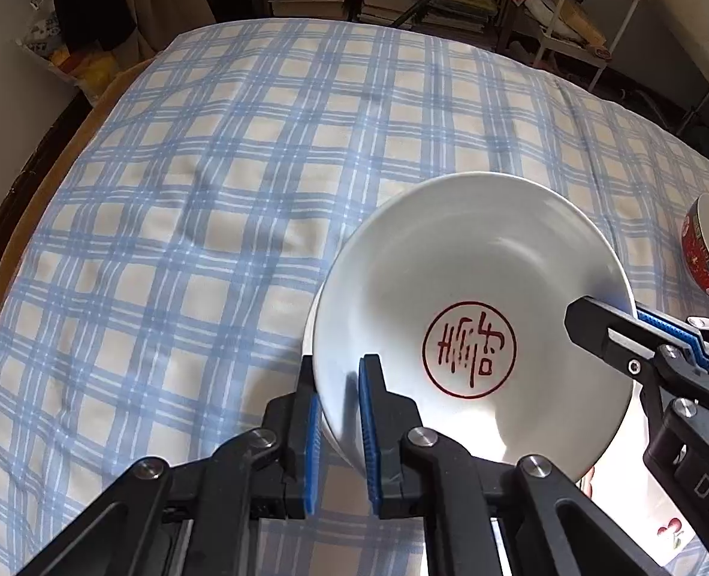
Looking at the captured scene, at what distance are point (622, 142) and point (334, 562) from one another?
1.566 feet

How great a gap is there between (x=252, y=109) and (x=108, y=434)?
11.14 inches

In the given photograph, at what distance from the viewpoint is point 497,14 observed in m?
0.765

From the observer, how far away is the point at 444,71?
32.6 centimetres

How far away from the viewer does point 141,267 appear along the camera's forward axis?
232mm

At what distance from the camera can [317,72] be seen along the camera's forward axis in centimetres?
32.0

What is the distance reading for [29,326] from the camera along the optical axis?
0.218m

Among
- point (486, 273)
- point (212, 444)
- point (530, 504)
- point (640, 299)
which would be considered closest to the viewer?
point (530, 504)

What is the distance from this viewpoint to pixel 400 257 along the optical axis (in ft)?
0.427

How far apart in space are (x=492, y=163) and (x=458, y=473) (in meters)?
0.268

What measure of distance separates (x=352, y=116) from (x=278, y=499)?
297 millimetres

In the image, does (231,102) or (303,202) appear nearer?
(303,202)

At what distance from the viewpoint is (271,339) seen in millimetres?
216

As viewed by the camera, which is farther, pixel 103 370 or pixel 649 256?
pixel 649 256

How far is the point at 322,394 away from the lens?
10.3 centimetres

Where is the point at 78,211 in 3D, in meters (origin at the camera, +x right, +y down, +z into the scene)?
(-0.243, -0.065, 0.255)

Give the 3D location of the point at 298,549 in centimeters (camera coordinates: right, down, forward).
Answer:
(-3.2, 15.6, 17.8)

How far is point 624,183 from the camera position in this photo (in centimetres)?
29.1

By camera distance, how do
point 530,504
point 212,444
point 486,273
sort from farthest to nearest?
point 212,444, point 486,273, point 530,504

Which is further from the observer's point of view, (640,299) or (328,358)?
(640,299)

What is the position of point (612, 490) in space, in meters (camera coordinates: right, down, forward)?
(0.186, 0.147, 0.187)

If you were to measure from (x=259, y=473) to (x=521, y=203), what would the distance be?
12.1cm

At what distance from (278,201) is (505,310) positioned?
0.562ft
